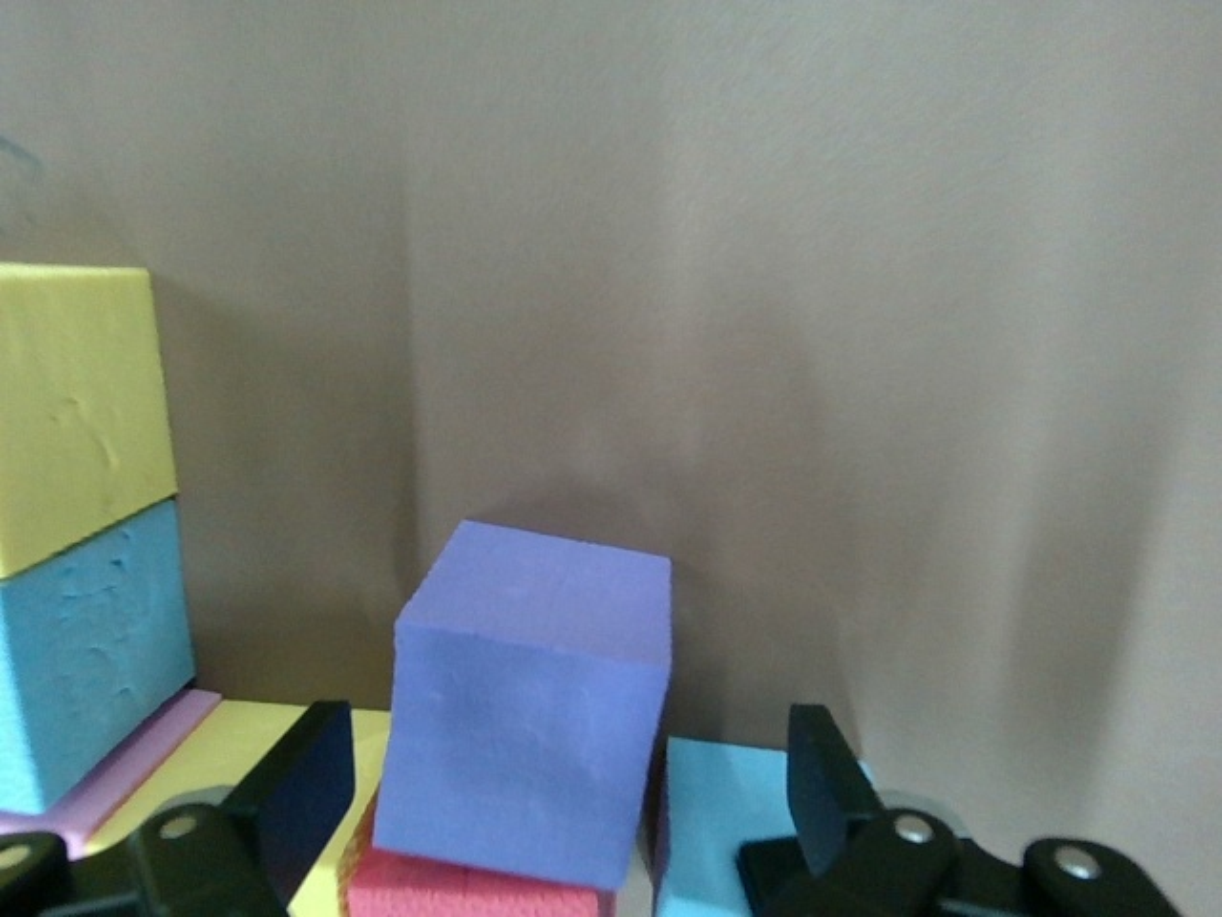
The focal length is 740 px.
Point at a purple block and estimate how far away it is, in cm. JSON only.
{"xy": [526, 709], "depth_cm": 15.1}
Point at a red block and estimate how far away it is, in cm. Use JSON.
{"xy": [468, 889], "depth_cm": 16.6}
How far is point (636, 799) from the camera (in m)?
0.156
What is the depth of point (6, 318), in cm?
15.4
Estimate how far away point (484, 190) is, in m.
0.183
